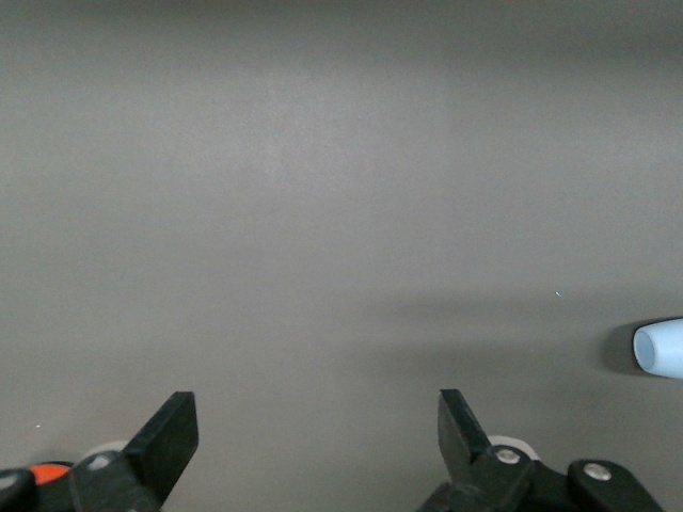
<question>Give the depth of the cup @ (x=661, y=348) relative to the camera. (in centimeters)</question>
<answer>45.8</answer>
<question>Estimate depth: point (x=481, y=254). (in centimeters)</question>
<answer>50.7</answer>
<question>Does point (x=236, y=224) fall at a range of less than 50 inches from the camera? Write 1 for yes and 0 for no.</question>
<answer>1</answer>
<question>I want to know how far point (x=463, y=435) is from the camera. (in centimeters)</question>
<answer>11.8</answer>
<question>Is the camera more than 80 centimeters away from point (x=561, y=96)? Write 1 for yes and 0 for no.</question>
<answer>0</answer>
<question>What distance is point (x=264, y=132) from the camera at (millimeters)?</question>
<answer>505</answer>
